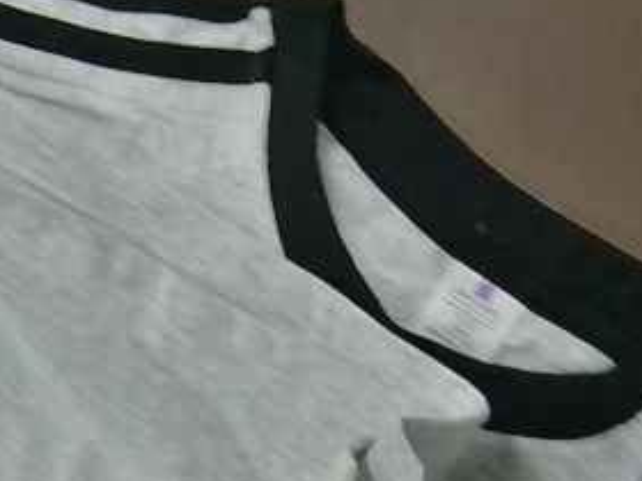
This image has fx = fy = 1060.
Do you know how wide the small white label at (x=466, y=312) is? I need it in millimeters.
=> 24
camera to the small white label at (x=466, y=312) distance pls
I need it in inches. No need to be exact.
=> 12
